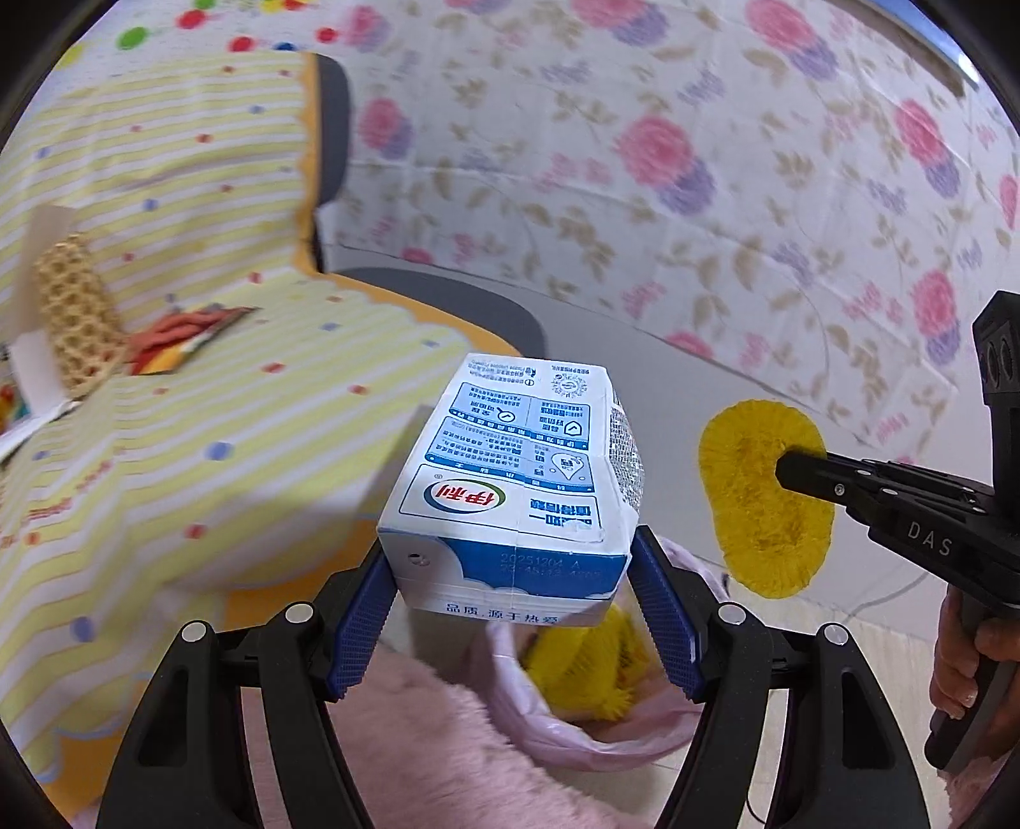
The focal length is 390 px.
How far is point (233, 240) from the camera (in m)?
0.341
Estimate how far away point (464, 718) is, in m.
0.154
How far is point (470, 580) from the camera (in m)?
0.094
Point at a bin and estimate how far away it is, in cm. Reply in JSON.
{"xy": [587, 664], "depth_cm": 43.3}
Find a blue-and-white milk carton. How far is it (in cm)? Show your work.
Location: (517, 485)
Edge pixels: (398, 478), (639, 504)
Size in the image = sqrt((639 - 398)**2 + (504 - 478)**2) = 242 px
Actual size ~ 6.8 cm
Distance from the camera = focal length * actual size / size in the image = 390 * 6.8 / 242 = 11.0 cm
